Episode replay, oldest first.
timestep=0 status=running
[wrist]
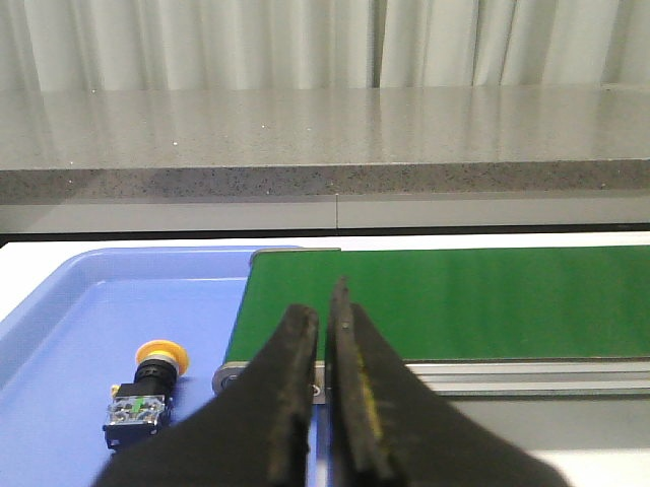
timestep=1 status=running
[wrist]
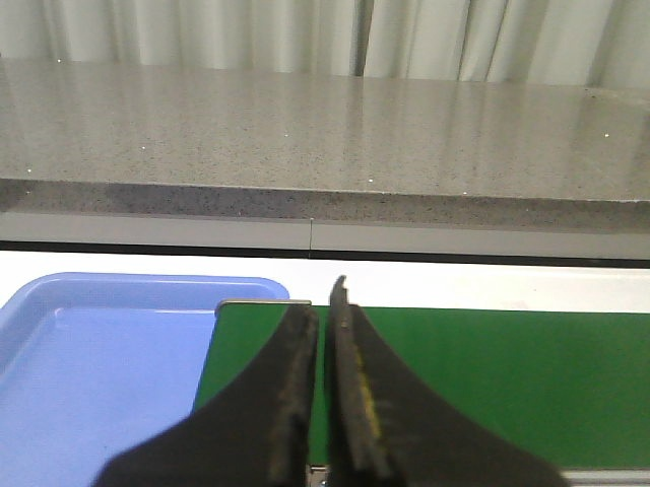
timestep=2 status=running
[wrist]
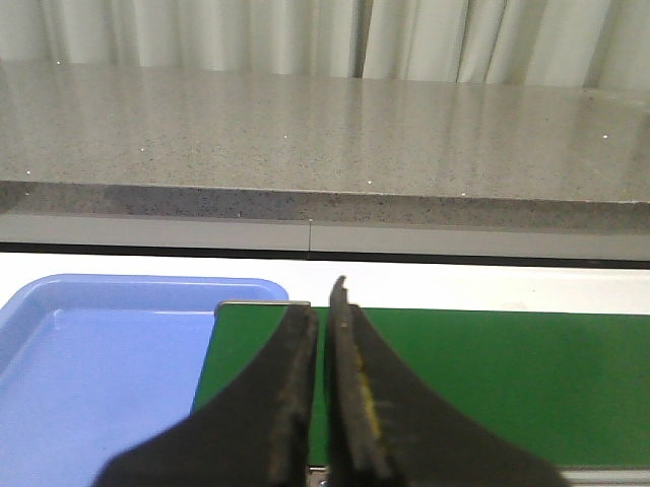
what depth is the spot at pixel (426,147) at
Roughly 727 mm.

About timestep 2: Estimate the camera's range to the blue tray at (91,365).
447 mm.

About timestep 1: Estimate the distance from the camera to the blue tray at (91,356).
The camera is 455 mm from the blue tray at (91,356).

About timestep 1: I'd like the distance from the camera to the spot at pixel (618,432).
Estimated at 322 mm.

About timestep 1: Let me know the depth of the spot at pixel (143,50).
Depth: 1113 mm.

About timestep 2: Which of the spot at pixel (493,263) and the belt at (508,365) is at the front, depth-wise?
Going with the belt at (508,365).

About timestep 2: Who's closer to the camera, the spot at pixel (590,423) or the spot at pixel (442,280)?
The spot at pixel (590,423), I think.

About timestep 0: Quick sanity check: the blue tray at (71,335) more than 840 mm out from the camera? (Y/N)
N

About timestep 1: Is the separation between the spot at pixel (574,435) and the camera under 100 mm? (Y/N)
N

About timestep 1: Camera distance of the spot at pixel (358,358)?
Roughly 85 mm from the viewpoint.

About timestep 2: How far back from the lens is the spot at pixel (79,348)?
Its depth is about 466 mm.

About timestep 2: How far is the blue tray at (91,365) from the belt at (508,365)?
~353 mm

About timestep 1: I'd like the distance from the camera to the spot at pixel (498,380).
It's 358 mm away.

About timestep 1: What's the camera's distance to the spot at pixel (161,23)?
1080 mm or so.

